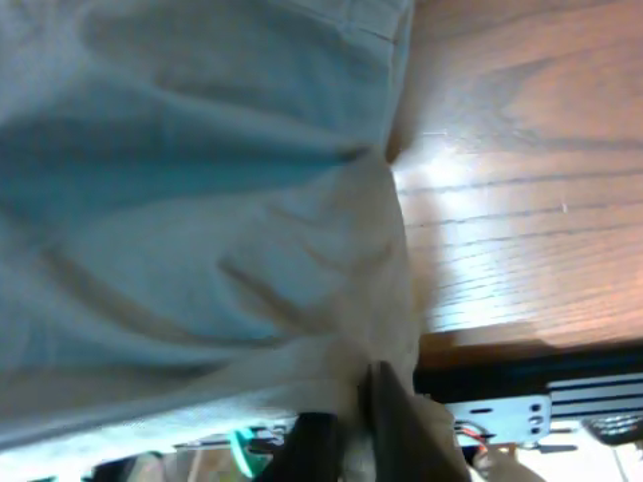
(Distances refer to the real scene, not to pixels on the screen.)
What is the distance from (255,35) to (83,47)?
0.06m

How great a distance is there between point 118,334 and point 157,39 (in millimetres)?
121

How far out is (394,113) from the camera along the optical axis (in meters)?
0.18

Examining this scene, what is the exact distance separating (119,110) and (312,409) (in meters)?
0.15

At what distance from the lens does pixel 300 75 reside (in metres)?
0.17

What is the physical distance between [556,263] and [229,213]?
171mm

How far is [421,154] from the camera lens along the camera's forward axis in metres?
0.19

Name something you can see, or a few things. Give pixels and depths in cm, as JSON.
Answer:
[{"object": "cloth", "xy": [172, 201], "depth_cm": 19.4}]

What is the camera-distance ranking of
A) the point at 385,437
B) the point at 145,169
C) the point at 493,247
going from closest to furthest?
1. the point at 385,437
2. the point at 145,169
3. the point at 493,247

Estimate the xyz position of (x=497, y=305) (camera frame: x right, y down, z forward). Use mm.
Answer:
(106, 39, 253)

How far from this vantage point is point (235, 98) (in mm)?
172

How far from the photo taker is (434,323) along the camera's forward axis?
0.27 m

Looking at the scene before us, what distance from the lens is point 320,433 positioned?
0.220 ft

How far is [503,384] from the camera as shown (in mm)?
279

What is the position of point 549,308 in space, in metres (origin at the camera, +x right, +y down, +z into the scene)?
(0.137, 0.040, 0.249)

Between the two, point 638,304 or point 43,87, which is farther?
point 638,304

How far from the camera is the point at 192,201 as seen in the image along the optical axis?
0.633 feet

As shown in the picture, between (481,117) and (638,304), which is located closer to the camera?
(481,117)
